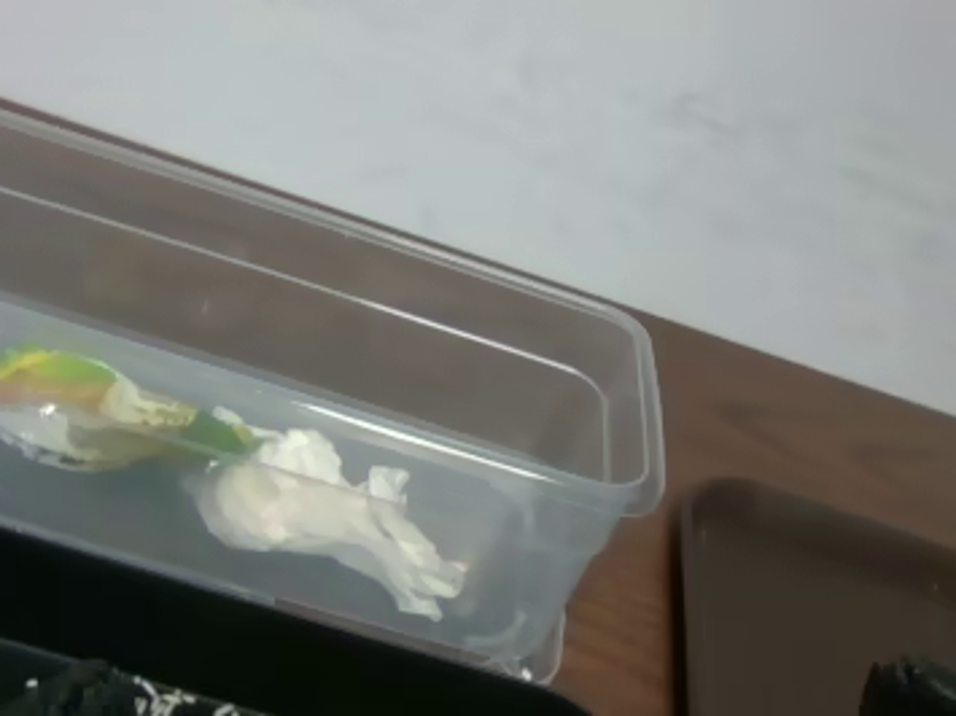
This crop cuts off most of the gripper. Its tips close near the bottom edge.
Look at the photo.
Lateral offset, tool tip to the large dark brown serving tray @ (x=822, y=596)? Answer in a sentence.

The lateral shift required before the jaws line up with the large dark brown serving tray @ (x=822, y=596) is 15.8 centimetres to the right.

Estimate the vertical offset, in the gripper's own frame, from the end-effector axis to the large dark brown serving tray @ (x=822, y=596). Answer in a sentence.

For the arm to point straight at the large dark brown serving tray @ (x=822, y=596), its up/down shift in the tool frame is 20.3 centimetres down.

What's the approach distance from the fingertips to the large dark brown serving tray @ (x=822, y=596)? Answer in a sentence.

To be level with the large dark brown serving tray @ (x=822, y=596), the gripper must still advance 26.7 centimetres.

